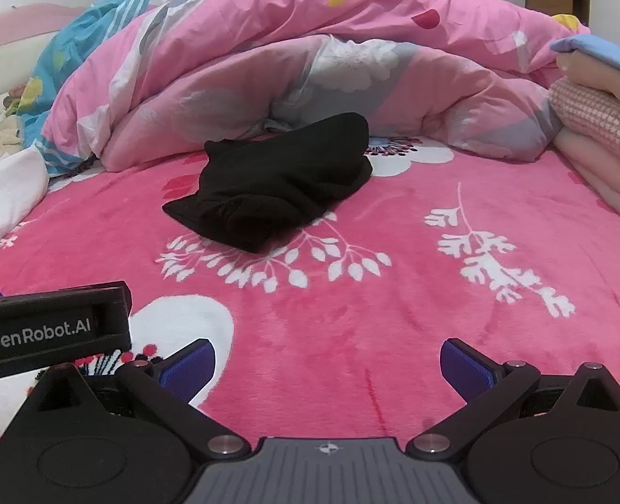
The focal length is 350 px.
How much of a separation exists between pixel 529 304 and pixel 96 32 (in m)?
0.905

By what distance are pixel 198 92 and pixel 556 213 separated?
0.512m

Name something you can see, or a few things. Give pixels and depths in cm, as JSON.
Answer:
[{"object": "crumpled black garment", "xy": [275, 184], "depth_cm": 29.9}, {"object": "pink flowered blanket", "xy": [403, 292], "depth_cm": 24.1}]

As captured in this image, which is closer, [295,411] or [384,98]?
[295,411]

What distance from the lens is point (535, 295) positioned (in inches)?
8.80

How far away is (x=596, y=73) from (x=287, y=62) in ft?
1.486

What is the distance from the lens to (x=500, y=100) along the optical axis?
42.8 cm

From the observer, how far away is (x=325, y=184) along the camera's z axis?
1.120 ft

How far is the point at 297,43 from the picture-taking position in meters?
0.449

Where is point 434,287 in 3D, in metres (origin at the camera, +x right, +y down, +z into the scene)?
(0.090, 0.026, 0.241)

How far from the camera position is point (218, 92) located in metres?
0.479

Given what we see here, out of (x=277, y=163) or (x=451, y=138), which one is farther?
(x=451, y=138)

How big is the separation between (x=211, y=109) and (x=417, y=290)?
16.60 inches

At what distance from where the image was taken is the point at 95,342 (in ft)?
0.283

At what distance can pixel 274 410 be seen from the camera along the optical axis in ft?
0.579

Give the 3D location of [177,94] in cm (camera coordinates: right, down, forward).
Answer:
(-20.1, -23.6, 46.5)

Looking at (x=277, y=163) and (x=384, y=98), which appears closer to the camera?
(x=277, y=163)

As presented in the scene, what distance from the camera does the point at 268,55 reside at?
450 mm
